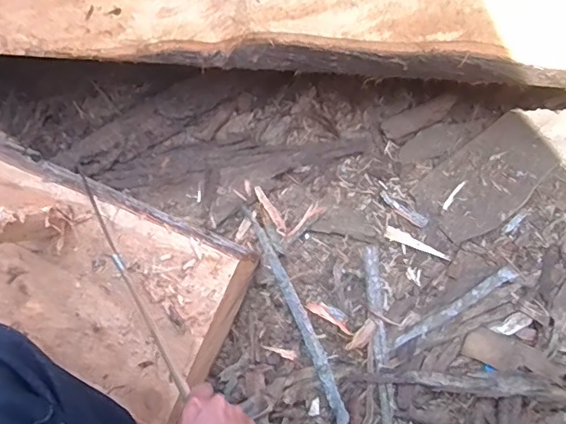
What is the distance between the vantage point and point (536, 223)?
86.2 centimetres

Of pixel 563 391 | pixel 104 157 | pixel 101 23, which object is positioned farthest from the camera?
pixel 104 157

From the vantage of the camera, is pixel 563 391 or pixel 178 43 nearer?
pixel 178 43

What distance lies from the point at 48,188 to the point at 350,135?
51.2 centimetres

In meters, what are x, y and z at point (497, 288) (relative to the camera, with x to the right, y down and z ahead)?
(0.361, 0.130, 0.835)

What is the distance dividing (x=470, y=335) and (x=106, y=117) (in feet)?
2.605

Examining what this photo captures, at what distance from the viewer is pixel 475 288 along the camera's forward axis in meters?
0.836

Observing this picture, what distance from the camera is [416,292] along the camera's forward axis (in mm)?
869

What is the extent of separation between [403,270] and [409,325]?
0.311 feet

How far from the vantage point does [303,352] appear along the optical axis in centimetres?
88.4

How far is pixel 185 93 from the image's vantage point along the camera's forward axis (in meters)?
0.956

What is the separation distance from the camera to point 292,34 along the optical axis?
709 mm

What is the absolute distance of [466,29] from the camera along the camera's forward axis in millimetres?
691

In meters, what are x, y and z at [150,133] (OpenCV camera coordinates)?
(-0.247, -0.147, 0.970)

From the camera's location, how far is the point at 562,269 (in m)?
0.834

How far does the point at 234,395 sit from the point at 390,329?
0.288 meters

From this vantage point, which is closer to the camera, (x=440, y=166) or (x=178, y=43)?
(x=178, y=43)

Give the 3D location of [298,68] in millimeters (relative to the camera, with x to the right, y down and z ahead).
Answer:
(23, -213, 756)

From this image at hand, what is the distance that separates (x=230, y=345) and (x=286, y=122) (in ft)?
1.391

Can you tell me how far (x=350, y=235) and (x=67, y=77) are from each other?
0.658m

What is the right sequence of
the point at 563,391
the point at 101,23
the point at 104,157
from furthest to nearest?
the point at 104,157
the point at 563,391
the point at 101,23

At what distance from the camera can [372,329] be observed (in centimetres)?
85.5

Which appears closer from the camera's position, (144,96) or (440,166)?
(440,166)
